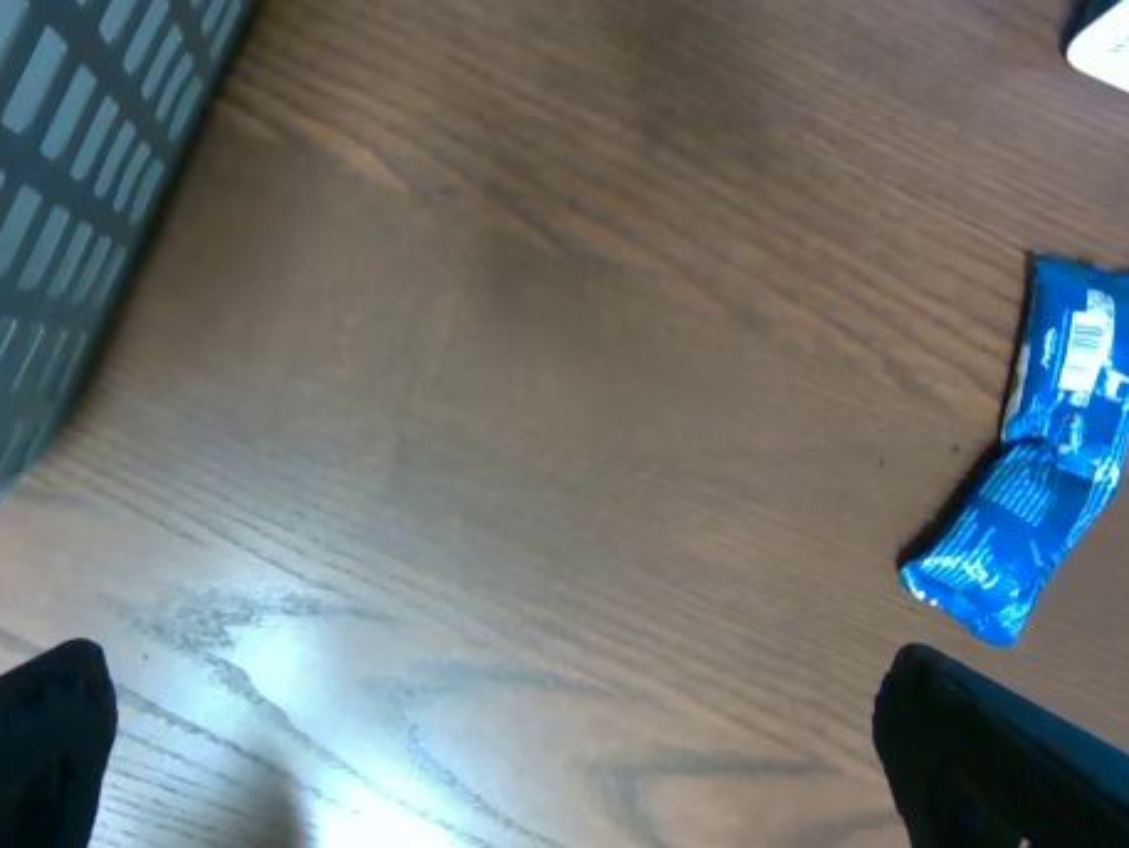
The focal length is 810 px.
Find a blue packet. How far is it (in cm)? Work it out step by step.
Pixel: (1046, 488)
Endpoints: (967, 627), (1120, 273)
Size in the image = √((1120 − 967)² + (627 − 273)²) = 386 px
Real size ≈ 18.6 cm
Distance = focal length × real size ÷ size in the image = 810 × 18.6 ÷ 386 = 39.0 cm
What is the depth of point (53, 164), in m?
0.219
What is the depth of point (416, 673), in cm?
36.4
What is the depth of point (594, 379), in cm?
37.3
